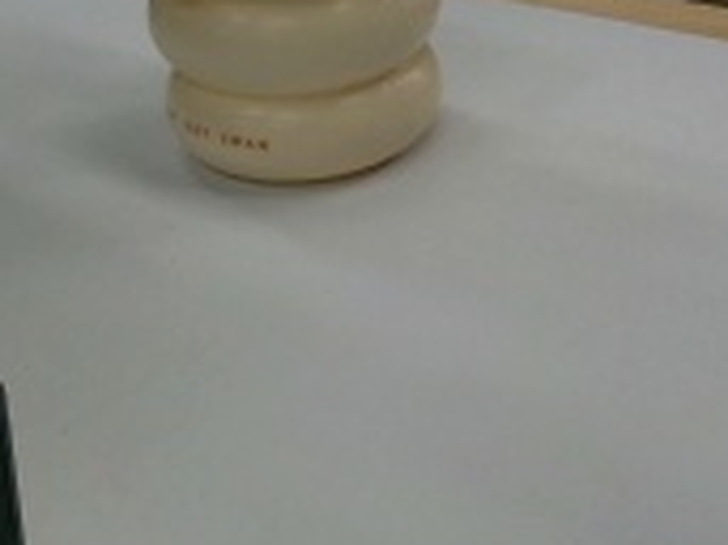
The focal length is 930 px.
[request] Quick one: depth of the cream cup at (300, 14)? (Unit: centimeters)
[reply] 29.8 centimeters
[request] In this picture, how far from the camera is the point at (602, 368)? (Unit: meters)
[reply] 0.242 meters
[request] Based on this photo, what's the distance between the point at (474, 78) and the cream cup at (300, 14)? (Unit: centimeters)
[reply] 12.3 centimeters
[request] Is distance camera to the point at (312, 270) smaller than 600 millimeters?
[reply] yes
